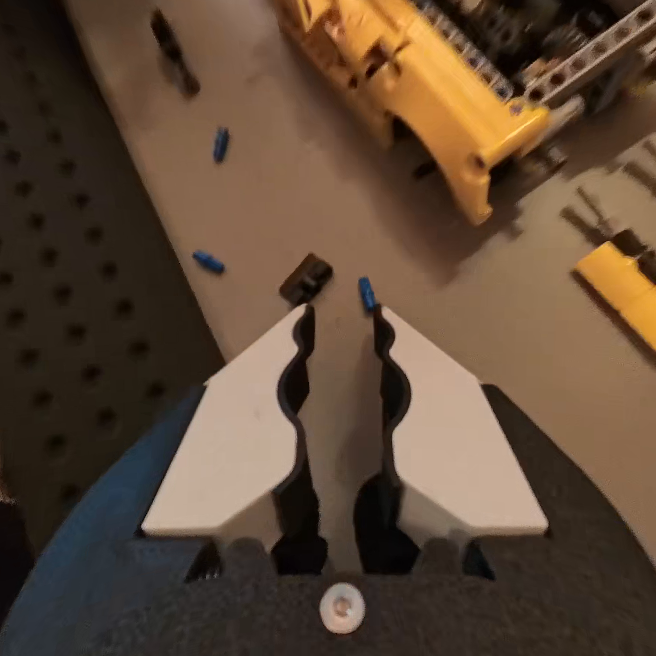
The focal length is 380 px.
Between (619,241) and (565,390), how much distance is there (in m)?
0.06

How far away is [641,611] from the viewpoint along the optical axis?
4.8 centimetres

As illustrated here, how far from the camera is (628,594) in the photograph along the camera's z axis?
1.95 inches

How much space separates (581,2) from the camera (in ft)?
0.49

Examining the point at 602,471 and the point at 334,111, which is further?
the point at 334,111

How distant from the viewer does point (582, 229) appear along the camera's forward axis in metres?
0.15

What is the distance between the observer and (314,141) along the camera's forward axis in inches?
7.63

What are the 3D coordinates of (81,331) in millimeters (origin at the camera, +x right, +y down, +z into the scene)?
(-110, 3, 176)

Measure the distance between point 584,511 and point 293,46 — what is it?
0.24m

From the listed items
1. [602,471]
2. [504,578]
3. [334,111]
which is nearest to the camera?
[504,578]

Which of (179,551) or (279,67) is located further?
(279,67)

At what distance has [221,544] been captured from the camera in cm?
6.2

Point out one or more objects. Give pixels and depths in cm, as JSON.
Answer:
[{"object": "perforated dark strip", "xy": [23, 173], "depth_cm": 20.4}, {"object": "blue pin", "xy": [366, 293], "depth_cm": 16.7}]

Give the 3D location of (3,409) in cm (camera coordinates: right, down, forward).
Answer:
(-14.1, 3.7, 17.2)

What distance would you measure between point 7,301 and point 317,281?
0.478 ft

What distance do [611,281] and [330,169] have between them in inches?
5.20

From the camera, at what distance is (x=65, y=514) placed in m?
0.15

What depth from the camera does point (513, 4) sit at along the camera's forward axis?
14.3 centimetres
